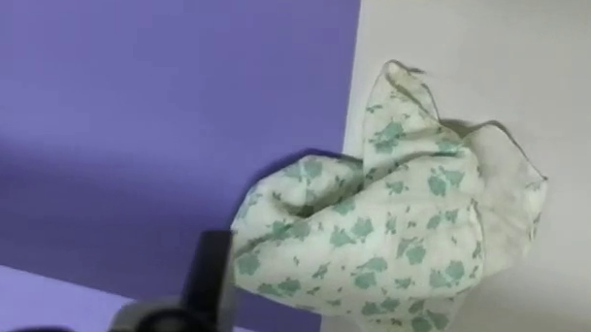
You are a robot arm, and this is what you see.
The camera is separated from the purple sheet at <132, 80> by 43.7 cm.
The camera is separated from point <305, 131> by 46.4 cm.
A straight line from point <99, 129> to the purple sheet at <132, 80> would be 3.8 cm long.
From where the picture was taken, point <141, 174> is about 45.5 cm away.
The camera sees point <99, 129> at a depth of 44.3 cm.
